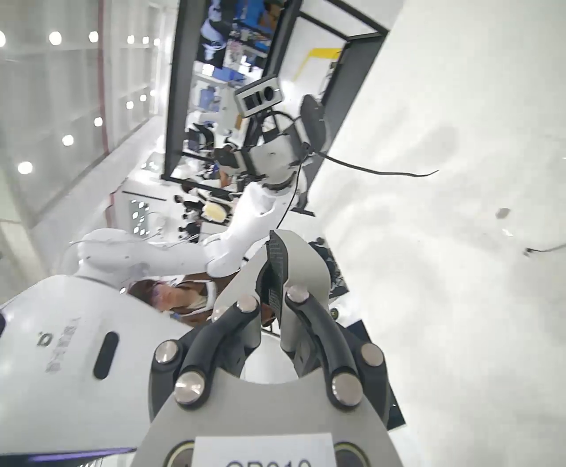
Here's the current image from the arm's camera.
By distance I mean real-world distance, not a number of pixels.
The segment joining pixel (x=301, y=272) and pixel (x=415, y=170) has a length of 323 millimeters.
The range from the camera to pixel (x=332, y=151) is 537 millimeters.
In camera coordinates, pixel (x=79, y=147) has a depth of 3258 millimeters.
